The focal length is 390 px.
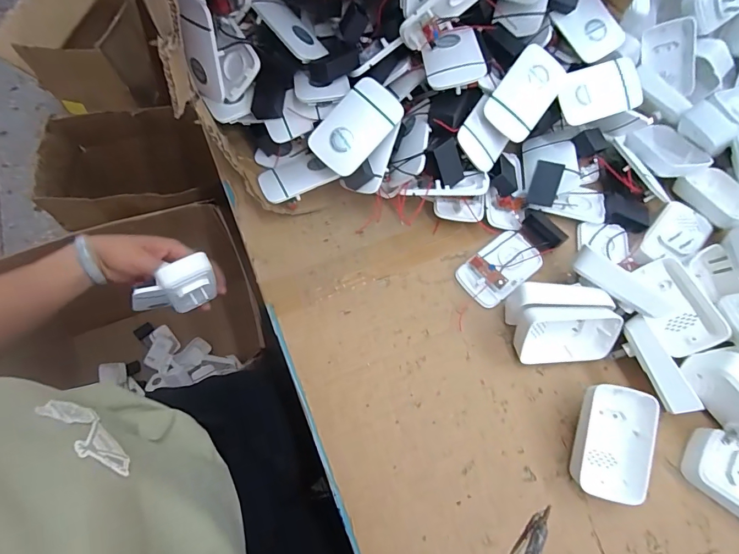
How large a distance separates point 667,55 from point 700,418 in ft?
1.558

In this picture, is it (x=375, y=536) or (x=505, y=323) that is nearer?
(x=375, y=536)

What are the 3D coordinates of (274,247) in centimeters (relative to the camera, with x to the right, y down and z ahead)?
(-11.0, -3.4, 44.6)

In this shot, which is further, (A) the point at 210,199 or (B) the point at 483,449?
(A) the point at 210,199

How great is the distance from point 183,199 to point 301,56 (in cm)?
61.9

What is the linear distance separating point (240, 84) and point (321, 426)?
0.358m

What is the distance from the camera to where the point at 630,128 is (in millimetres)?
483

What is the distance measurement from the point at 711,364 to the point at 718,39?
436 mm

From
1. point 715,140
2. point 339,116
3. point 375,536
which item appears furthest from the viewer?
point 715,140

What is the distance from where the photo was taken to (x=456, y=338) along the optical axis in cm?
40.9

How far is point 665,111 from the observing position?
50.7 cm

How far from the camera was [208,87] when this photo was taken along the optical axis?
0.413 meters

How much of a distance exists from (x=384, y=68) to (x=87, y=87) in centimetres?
120.6

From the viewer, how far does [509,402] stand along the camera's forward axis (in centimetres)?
38.5

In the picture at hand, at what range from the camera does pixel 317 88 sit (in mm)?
406

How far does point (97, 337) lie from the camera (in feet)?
3.681

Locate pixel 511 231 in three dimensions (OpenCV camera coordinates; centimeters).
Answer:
(16.7, -5.4, 45.6)

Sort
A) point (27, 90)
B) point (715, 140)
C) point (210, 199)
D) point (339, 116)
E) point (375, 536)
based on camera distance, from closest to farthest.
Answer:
point (375, 536) → point (339, 116) → point (715, 140) → point (210, 199) → point (27, 90)

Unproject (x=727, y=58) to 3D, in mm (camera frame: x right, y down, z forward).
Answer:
(466, -284, 503)

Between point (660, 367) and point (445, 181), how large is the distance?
27.6 cm

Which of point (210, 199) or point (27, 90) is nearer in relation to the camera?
point (210, 199)

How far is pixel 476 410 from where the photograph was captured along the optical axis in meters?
0.381

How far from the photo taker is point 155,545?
0.805ft
